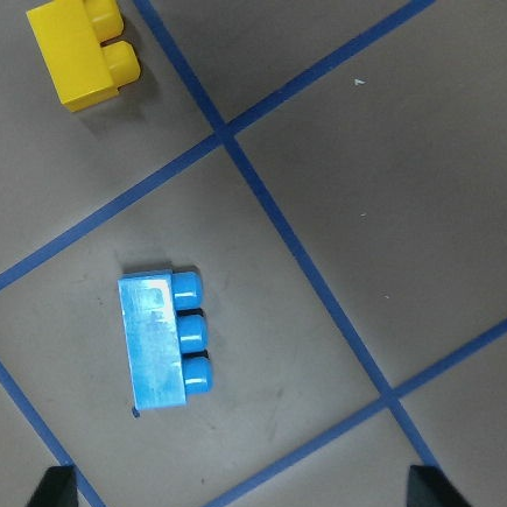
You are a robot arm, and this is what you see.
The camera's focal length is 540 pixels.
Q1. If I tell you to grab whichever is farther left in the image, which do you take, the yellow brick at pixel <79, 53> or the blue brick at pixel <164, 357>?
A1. the yellow brick

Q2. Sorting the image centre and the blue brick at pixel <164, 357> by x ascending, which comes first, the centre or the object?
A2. the object

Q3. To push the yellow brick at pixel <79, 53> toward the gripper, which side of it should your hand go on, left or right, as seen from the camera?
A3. left

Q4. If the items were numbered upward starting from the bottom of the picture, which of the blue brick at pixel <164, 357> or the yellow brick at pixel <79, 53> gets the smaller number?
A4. the blue brick

